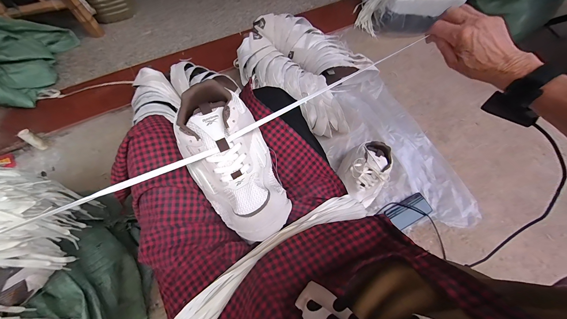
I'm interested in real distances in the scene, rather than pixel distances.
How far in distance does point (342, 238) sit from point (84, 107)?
1027mm

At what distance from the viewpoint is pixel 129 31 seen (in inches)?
43.19

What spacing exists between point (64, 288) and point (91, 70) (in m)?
0.906

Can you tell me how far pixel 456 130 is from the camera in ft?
3.202

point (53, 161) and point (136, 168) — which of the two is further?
point (53, 161)

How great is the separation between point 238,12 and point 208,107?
104.7cm

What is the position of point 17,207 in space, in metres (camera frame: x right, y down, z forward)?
(-0.381, 0.069, 0.344)

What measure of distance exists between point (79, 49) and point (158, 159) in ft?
3.555

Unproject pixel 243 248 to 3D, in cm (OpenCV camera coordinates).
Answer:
(-6.3, 14.2, 38.2)

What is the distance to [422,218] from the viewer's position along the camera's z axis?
797 millimetres

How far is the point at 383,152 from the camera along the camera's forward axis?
0.781 meters

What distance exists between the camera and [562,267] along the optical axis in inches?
28.82

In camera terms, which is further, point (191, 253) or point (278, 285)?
point (191, 253)

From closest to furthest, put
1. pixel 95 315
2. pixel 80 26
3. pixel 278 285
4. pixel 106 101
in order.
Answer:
pixel 278 285, pixel 95 315, pixel 106 101, pixel 80 26

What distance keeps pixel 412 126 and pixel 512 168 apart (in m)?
0.394

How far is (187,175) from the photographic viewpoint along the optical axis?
1.256 ft

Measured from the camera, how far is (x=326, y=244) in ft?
1.027

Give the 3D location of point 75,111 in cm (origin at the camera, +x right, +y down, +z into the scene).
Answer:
(-75.6, -17.6, 87.5)

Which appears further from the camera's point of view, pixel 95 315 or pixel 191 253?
pixel 95 315

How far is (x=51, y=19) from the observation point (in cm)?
101.5

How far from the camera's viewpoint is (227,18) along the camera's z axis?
1.158 meters

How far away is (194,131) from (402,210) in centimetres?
72.3

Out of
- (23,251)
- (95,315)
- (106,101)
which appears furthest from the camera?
(106,101)
